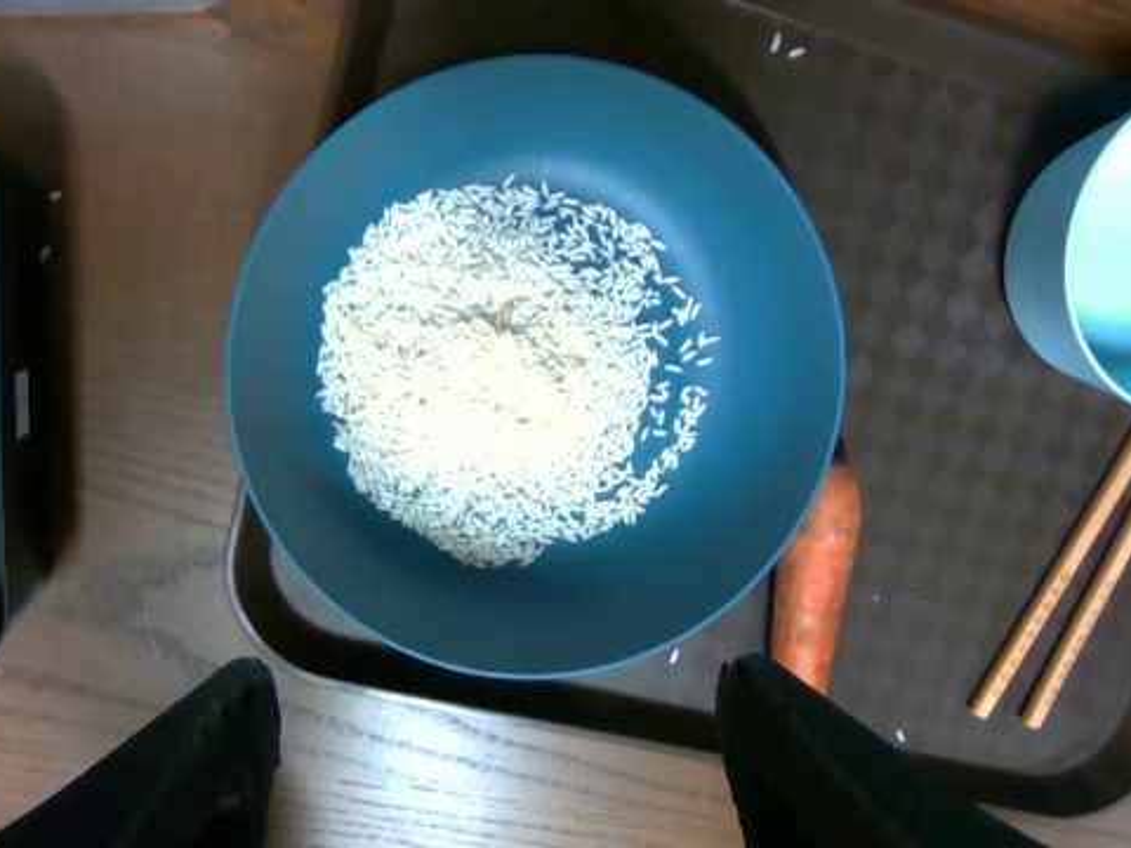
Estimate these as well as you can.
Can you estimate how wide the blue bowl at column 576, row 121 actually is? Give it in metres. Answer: Something like 0.205 metres.
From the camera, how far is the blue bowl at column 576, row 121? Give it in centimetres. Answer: That's 26.0 centimetres.
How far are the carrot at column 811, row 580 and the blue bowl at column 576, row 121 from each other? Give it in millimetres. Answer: The distance is about 191 millimetres.
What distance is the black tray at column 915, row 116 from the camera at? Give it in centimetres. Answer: Roughly 29.1 centimetres from the viewpoint.
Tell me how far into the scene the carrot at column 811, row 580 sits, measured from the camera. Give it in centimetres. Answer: About 29.3 centimetres from the camera.
